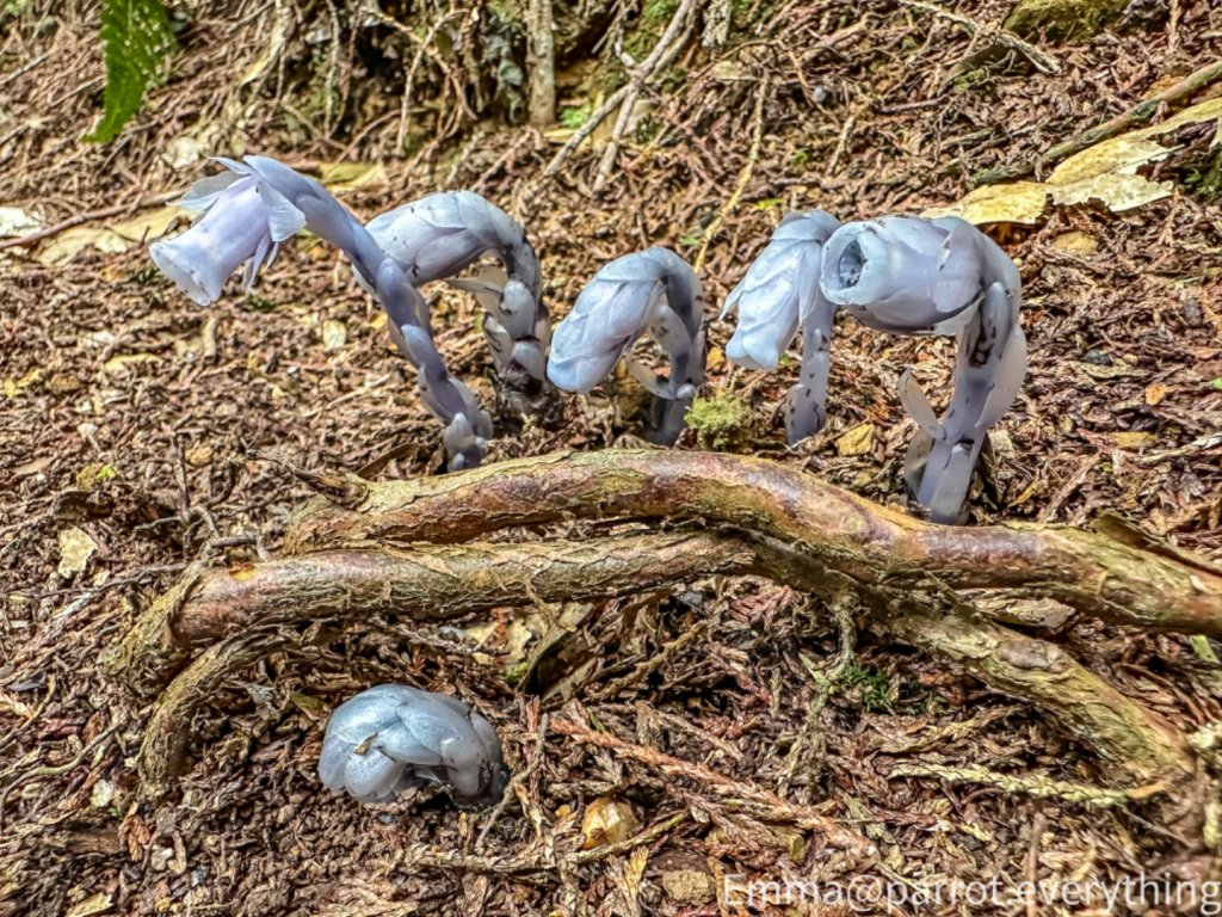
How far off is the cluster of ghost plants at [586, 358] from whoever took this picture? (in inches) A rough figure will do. 13 in
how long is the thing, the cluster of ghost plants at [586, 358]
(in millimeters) 210 mm
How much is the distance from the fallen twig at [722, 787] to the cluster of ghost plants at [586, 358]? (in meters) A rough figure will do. 0.12 m
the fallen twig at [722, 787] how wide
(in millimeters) 4 mm
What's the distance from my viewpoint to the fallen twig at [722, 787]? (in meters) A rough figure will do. 0.30 m
